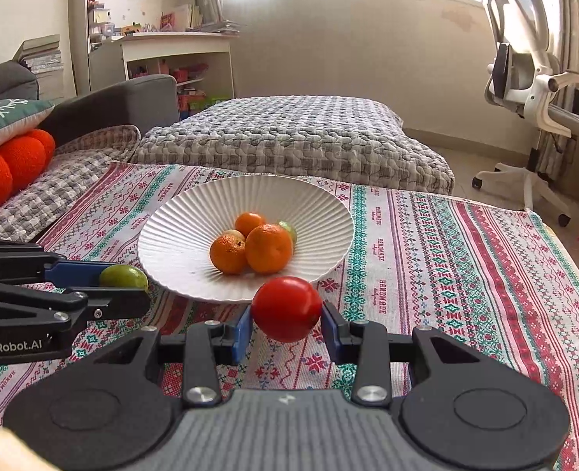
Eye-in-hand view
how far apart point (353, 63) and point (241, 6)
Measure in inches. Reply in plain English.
Around 34.2 in.
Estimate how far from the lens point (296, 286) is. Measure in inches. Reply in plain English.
5.3 in.
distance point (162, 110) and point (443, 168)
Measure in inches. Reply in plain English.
24.5 in or so.
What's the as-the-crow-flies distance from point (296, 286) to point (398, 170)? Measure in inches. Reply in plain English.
Looks like 14.0 in.
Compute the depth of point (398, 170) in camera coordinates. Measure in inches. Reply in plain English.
It's roughly 16.6 in from the lens.
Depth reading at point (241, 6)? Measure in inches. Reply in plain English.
58.9 in, roughly.
